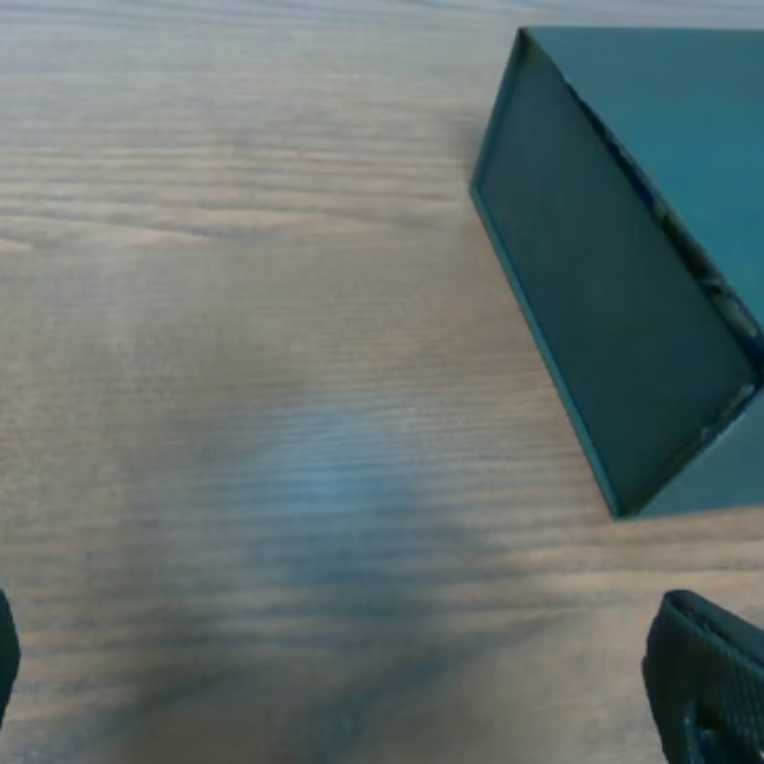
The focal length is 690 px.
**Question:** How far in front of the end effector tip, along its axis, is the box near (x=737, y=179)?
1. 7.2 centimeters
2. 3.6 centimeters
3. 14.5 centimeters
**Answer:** 3. 14.5 centimeters

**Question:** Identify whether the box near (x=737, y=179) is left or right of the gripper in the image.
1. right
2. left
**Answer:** 1. right

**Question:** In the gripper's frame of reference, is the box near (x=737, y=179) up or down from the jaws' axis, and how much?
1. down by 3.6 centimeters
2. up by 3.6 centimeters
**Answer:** 2. up by 3.6 centimeters

